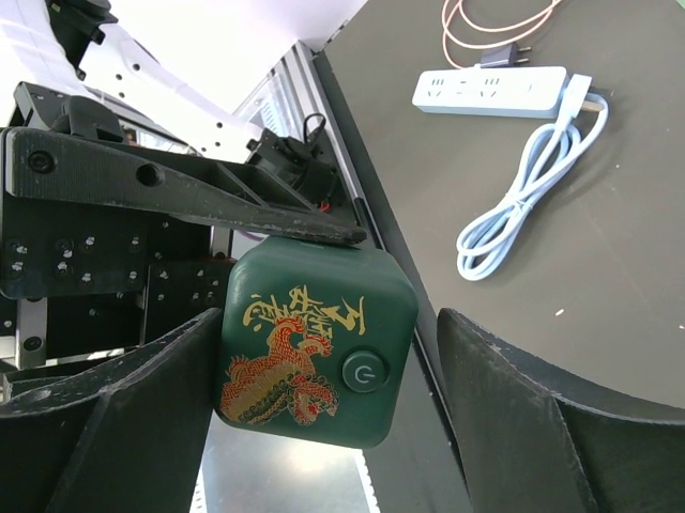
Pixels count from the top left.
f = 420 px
Looking at the round power button, how wide is it (metres)?
Answer:
0.013 meters
Find the distance between the white power strip and the camera. Use metres.
Answer:
0.445 meters
Estimate the camera's range to the round power button. Use metres.
Answer:
0.120 meters
